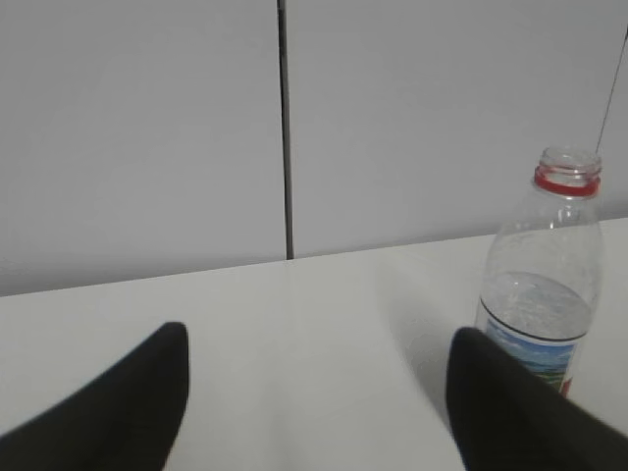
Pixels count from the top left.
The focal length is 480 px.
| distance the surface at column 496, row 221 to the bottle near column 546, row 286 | 39 cm |
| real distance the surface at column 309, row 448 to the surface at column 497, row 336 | 16 cm |
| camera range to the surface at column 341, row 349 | 44 cm |
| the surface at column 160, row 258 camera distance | 55 cm |
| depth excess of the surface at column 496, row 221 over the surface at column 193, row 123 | 15 cm |
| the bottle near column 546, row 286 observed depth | 27 cm |
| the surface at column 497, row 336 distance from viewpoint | 29 cm |
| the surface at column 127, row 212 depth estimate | 52 cm |
